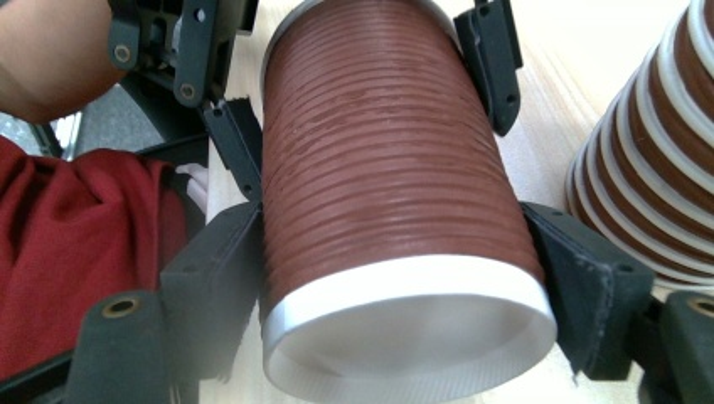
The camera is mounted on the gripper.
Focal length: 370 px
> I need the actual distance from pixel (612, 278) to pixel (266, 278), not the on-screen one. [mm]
63 mm
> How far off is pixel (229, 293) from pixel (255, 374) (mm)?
129 mm
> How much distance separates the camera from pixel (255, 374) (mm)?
178 mm
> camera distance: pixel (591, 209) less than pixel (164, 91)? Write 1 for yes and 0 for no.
1
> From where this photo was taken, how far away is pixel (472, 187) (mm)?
70 mm
